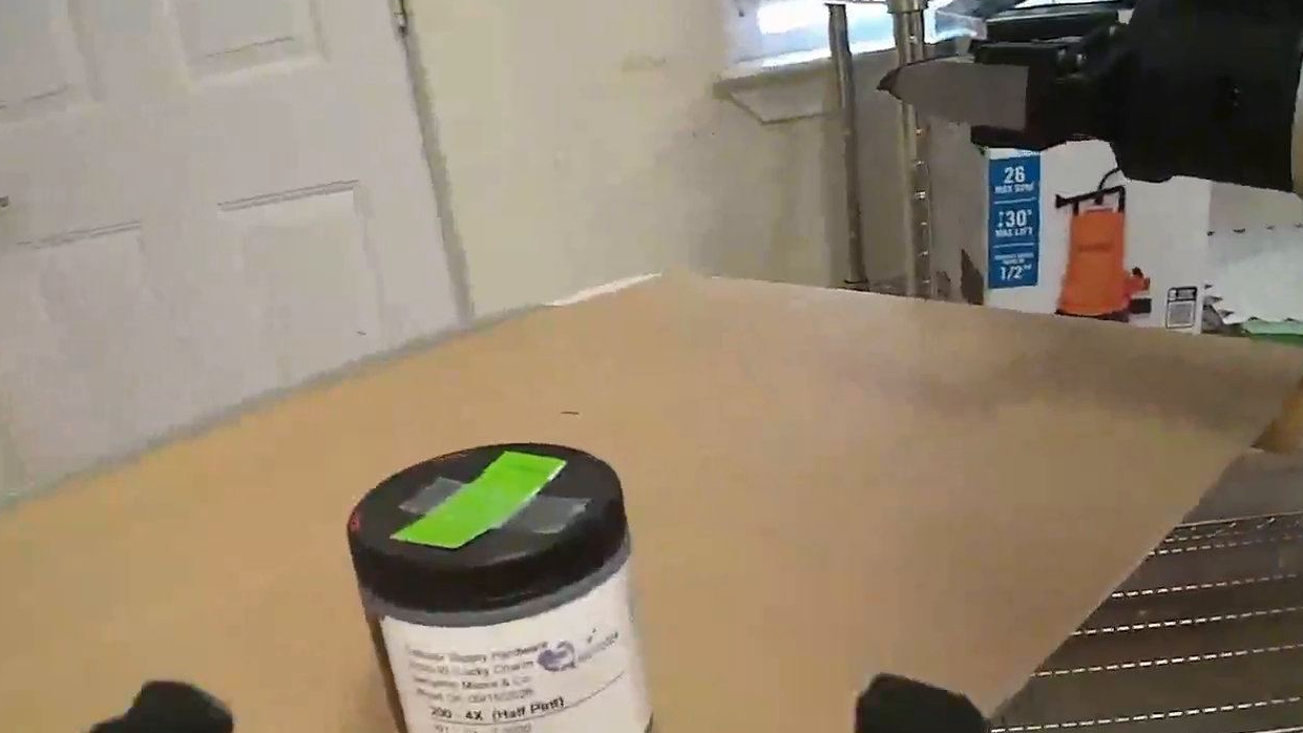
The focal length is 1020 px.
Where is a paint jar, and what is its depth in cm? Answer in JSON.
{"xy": [492, 555], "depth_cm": 23.8}
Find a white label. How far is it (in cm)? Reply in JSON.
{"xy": [520, 713], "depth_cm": 25.0}
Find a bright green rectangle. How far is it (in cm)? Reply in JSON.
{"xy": [520, 475], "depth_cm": 27.5}
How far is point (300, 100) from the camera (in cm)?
140.9
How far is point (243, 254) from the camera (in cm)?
152.0
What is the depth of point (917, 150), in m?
0.84
